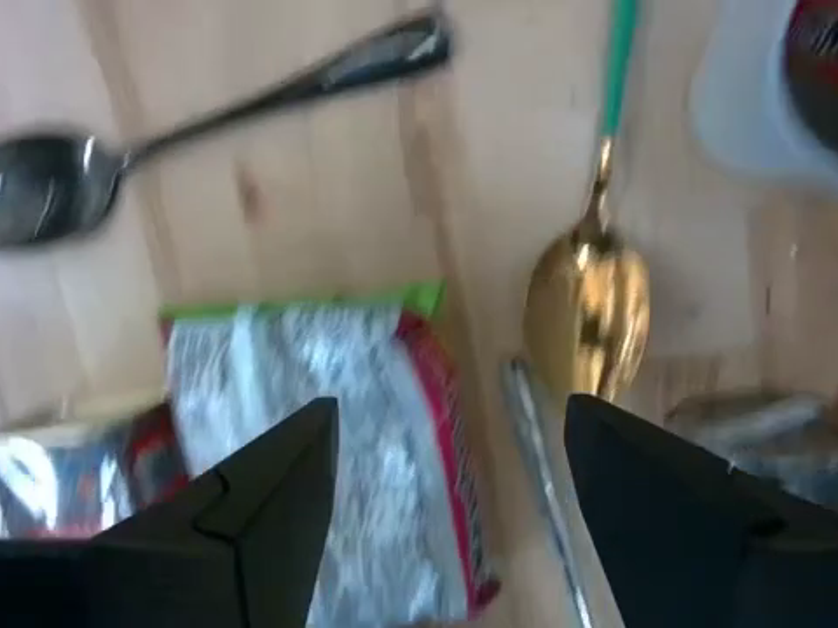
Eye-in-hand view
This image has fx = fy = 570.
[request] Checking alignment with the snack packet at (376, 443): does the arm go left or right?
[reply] Confirmed: left.
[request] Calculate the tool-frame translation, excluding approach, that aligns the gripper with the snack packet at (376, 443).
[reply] You'd move 1.9 centimetres to the left and 4.8 centimetres down.
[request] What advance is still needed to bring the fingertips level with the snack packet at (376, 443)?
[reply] About 6.6 centimetres.
